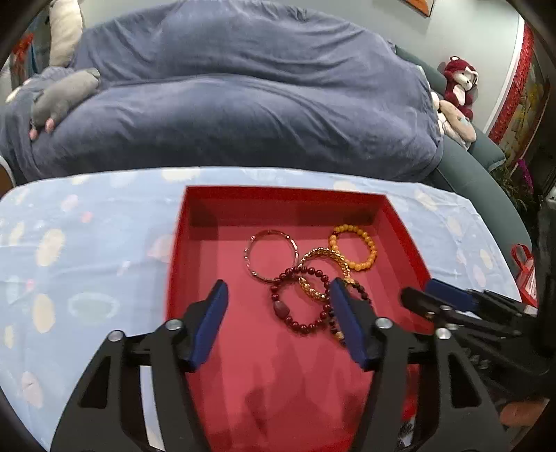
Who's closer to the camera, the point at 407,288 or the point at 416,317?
the point at 407,288
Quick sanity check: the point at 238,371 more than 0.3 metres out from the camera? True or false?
false
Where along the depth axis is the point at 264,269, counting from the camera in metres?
~0.209 metres
